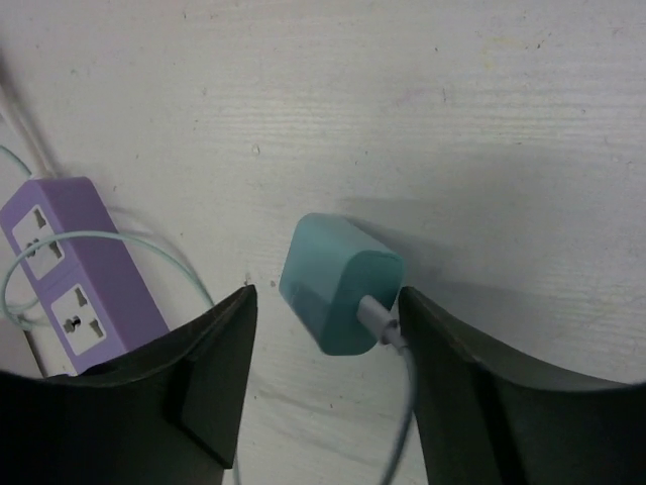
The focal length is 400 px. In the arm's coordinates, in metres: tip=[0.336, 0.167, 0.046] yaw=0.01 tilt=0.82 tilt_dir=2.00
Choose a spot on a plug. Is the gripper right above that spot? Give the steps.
Plug: pixel (337, 265)
Spot straight below the gripper: (327, 296)
Gap right in the image ≈ 0.009 m
Gap up in the image ≈ 0.015 m
Image right, in the arm's axes = (cos(yaw), sin(yaw)) = (cos(0.01), sin(0.01)) = (1.000, 0.010)
Image up, in the arm's axes = (-sin(yaw), cos(yaw)) = (-0.010, 1.000)
Move = gap right × image right + gap up × image up = 0.009 × (1.000, 0.010) + 0.015 × (-0.010, 1.000) = (0.009, 0.015) m
Goal = tip + move = (0.336, 0.167) + (0.009, 0.015) = (0.345, 0.182) m
Distance to move = √(0.009² + 0.015²) = 0.017 m
Lined up (within 0.02 m)? 0.017 < 0.02, so yes
